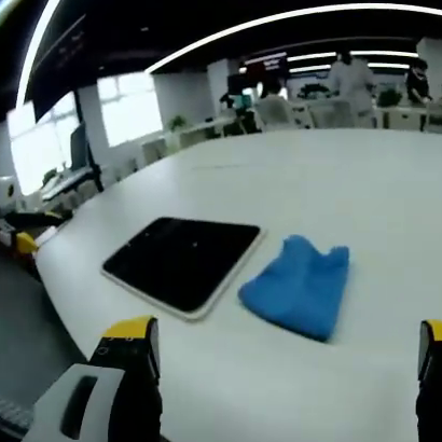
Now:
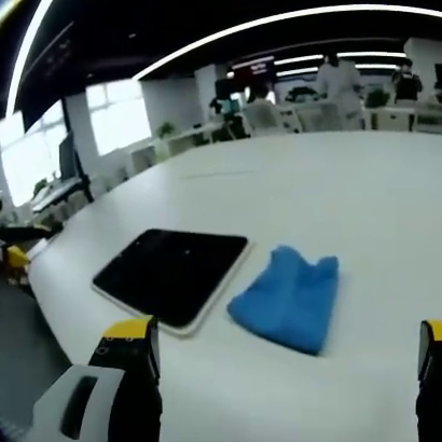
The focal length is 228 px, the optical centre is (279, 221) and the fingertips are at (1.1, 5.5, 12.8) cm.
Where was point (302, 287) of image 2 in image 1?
[314, 274]
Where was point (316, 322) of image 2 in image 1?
[326, 309]
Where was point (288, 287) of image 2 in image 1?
[299, 274]
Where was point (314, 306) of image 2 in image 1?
[324, 294]
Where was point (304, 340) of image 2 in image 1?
[314, 326]
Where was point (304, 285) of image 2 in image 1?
[316, 272]
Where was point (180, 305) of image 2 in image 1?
[190, 290]
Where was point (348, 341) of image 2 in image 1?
[356, 329]
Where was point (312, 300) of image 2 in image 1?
[323, 287]
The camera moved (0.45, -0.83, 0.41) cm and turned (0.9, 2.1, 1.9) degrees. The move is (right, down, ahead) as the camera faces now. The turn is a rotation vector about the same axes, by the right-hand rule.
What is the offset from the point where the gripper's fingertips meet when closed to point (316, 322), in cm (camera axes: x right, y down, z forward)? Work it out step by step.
Same point in image 1: (326, 309)
Lens distortion: too large to triangulate
Depth by eye ≈ 16.9 cm
Right of the camera ≈ 3.0 cm
Down from the camera ≈ 8.2 cm
Offset = (right, down, depth) − fingertips = (3.0, 8.2, 16.9) − (1.1, 5.5, 12.8) = (1.9, 2.7, 4.1) cm
Between the fingers? no
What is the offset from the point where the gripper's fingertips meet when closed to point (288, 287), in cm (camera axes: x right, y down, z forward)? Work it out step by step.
Same point in image 1: (299, 274)
Lens distortion: small
Without the rotation = (299, 274) rotated by (-0.9, -2.1, -1.9) degrees = (292, 277)
Parallax in y = 277 − 287 = -10 px
Pixels from centre = 277 − 221 = 56 px
Depth = (focal length × move down − pixels from centre × move ahead) ÷ parallax = (228 × (-0.83) − 56 × 0.41) ÷ (-10) = (-189.24 − 22.96) ÷ (-10) = -212.2 ÷ (-10) = 21.2 cm
Right of the camera ≈ 0.9 cm
Down from the camera ≈ 6.3 cm
Offset = (right, down, depth) − fingertips = (0.9, 6.3, 21.2) − (1.1, 5.5, 12.8) = (-0.2, 0.8, 8.4) cm
Between the fingers? no
